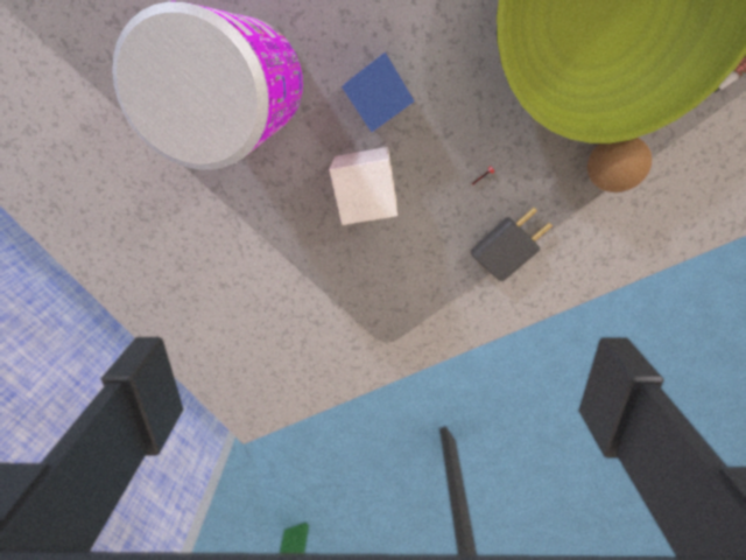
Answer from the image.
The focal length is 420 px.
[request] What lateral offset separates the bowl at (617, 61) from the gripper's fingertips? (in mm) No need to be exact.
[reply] right by 159 mm
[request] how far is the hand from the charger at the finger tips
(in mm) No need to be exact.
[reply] 262 mm
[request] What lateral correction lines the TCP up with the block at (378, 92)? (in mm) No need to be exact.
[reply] left by 1 mm
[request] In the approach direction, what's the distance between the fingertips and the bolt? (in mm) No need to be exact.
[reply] 242 mm
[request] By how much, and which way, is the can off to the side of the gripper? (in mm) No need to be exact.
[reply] left by 82 mm
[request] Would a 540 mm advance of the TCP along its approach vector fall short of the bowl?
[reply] no
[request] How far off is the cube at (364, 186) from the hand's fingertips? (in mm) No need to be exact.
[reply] 208 mm
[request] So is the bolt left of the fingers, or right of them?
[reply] right
